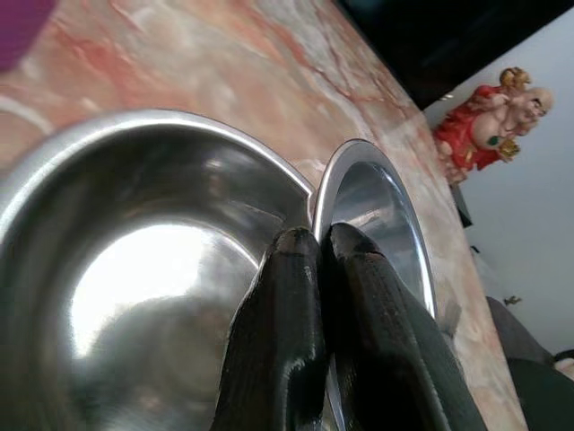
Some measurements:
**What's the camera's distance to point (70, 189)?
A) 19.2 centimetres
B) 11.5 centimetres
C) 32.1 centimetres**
B) 11.5 centimetres

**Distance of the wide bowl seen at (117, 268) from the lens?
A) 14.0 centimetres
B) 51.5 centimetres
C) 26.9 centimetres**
A) 14.0 centimetres

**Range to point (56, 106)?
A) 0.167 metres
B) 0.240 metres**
A) 0.167 metres

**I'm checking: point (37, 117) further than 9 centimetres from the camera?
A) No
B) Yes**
B) Yes

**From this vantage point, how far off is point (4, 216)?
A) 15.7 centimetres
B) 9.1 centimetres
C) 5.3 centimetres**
B) 9.1 centimetres

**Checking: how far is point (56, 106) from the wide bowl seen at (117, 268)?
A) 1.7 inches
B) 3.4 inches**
B) 3.4 inches

